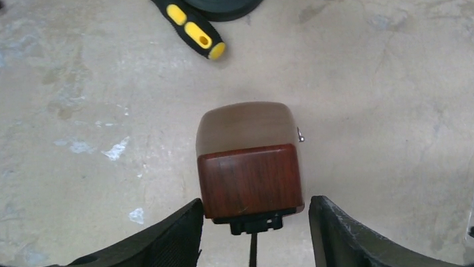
From what you can see on screen, is the brown wooden pyramid metronome at column 261, row 165 up or down from the yellow-and-black screwdriver at column 196, row 31? down
Which horizontal side of the robot's hand does the yellow-and-black screwdriver at column 196, row 31 occupy in the photo? left
To be at the yellow-and-black screwdriver at column 196, row 31, must the brown wooden pyramid metronome at column 261, row 165 go farther from the camera or closer to it? farther
